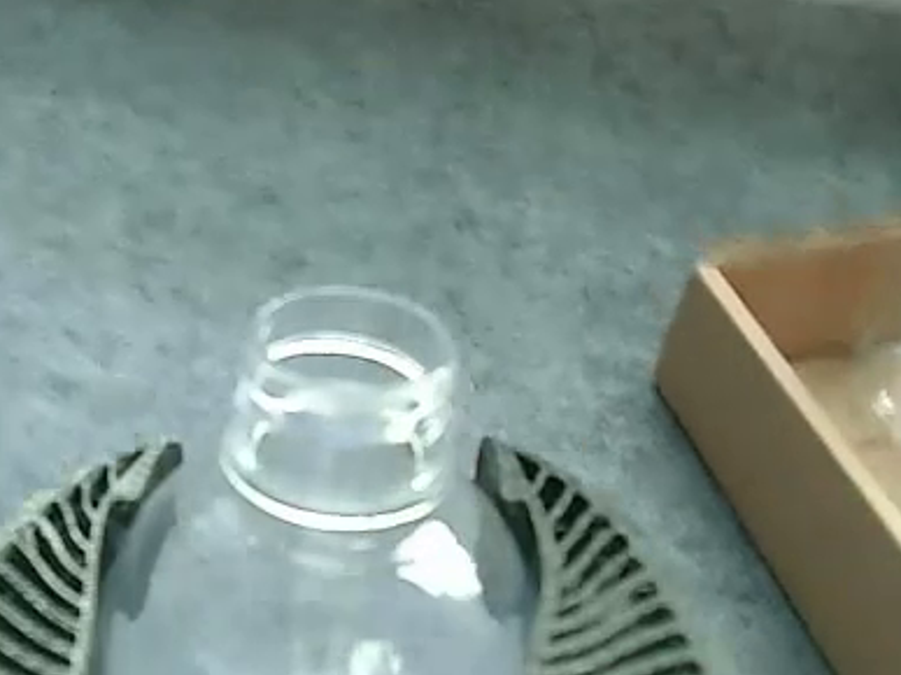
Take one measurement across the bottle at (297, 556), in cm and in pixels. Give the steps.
Physical span ≈ 4.1 cm
Endpoints: (112, 556), (520, 556)
Span in the image = 520 - 112 = 408 px
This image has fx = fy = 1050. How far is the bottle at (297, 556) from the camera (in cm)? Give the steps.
Distance = focal length * physical span / span in the image = 1050 * 4.1 / 408 = 10.6 cm
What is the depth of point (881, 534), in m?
0.198
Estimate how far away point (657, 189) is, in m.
0.331
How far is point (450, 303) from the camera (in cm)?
29.0
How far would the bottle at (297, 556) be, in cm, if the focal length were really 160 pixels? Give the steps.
Distance = focal length * physical span / span in the image = 160 * 4.1 / 408 = 1.6 cm
